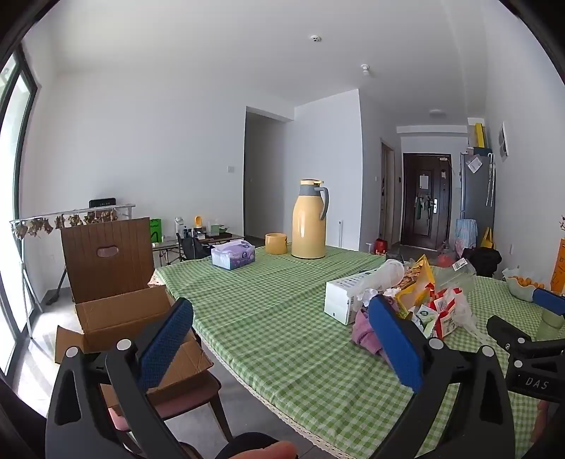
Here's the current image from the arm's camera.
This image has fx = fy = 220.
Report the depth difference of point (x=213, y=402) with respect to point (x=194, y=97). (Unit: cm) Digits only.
-190
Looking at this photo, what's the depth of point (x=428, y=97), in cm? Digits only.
239
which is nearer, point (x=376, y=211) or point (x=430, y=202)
point (x=376, y=211)
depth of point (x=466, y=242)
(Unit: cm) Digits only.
209
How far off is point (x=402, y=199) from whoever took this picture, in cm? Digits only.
479
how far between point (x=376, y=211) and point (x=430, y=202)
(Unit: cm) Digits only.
212
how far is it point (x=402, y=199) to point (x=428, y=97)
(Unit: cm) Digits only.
283
